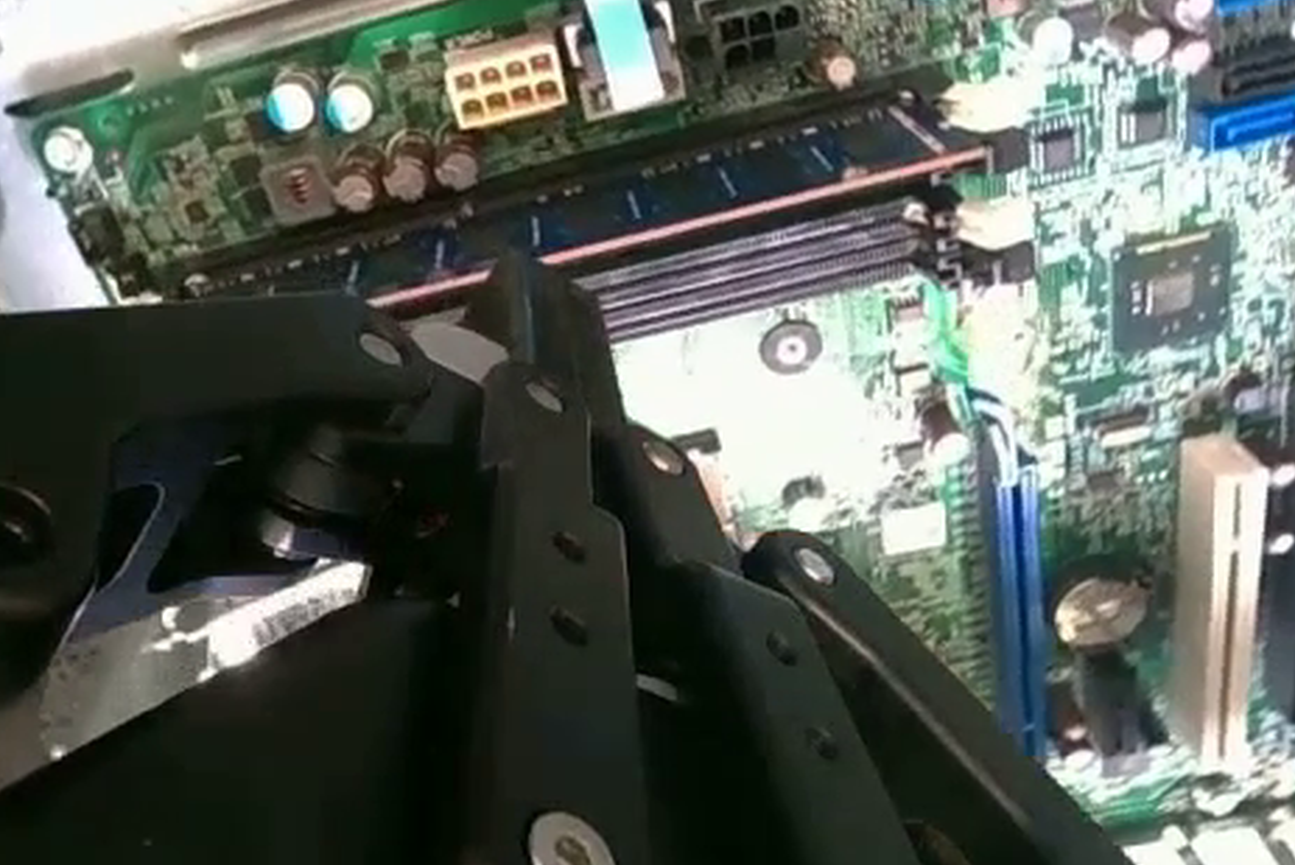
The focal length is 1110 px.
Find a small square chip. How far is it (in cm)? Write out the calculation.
Location: (1173, 281)
Opposite edges: (1114, 289), (1229, 289)
Size in pixels = 1229 - 1114 = 115 px
Physical size ≈ 2.2 cm
Depth = focal length * physical size / size in pixels = 1110 * 2.2 / 115 = 21.2 cm
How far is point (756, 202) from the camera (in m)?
0.164
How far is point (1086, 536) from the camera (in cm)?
23.6
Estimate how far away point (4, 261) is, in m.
0.217
